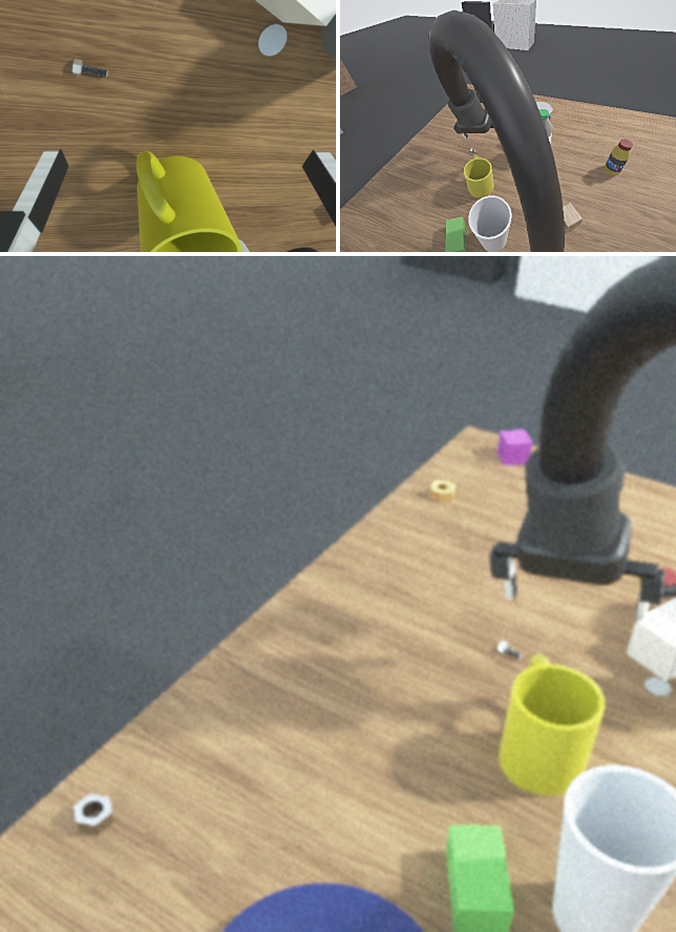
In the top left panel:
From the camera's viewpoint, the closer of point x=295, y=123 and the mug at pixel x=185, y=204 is the mug at pixel x=185, y=204.
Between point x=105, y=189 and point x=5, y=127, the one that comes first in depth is point x=5, y=127.
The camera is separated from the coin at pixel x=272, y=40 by 0.169 m.
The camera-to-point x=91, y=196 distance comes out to 0.212 m.
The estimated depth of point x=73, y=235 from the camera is 0.231 m.
